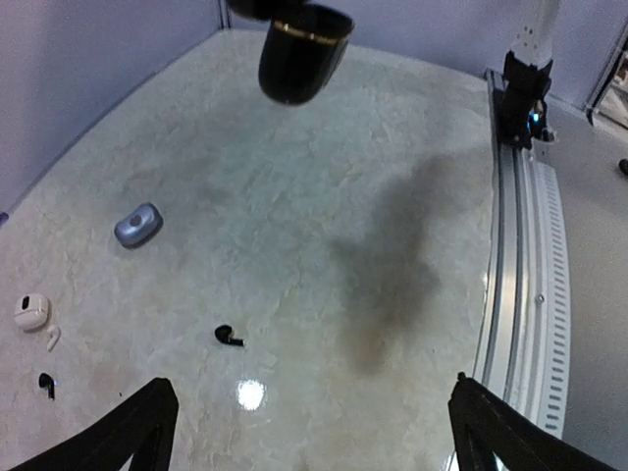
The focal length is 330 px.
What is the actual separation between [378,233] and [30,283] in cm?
46.8

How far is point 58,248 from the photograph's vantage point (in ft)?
1.219

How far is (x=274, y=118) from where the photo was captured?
525 mm

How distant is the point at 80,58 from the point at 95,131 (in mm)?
152

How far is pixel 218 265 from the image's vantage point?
1.200 ft

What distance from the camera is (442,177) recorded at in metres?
0.453

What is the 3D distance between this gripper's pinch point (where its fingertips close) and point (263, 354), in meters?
0.231

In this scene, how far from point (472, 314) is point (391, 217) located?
0.154 m

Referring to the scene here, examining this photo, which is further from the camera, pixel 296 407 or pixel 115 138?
pixel 115 138

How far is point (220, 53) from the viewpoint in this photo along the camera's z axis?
69.0 centimetres

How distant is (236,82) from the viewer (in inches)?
23.58

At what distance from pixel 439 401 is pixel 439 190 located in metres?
0.276

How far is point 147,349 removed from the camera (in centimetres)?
30.4

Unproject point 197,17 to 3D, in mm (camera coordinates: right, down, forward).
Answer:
(-299, -563, 721)

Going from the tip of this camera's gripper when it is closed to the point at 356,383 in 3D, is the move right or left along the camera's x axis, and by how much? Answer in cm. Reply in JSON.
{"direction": "right", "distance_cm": 4.2}

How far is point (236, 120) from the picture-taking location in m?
0.524

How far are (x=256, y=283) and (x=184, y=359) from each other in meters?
0.112

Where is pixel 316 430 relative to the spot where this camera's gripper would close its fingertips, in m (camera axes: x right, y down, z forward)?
(0.004, 0.127, 0.173)

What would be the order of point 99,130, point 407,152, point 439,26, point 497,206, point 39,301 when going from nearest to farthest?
point 39,301 < point 497,206 < point 407,152 < point 99,130 < point 439,26

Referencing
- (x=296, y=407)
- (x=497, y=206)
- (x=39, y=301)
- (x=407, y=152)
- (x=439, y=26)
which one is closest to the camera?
(x=296, y=407)

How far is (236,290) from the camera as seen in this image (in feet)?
1.140

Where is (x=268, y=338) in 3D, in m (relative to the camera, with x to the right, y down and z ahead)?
(-0.043, 0.106, 0.318)

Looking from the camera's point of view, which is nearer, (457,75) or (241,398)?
(241,398)

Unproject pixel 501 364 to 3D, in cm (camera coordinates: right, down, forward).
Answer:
(20.2, 14.2, 29.6)

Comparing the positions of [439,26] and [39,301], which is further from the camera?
[439,26]

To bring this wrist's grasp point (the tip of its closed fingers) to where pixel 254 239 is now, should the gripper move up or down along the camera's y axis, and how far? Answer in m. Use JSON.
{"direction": "up", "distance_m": 0.043}

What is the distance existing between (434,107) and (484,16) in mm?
313
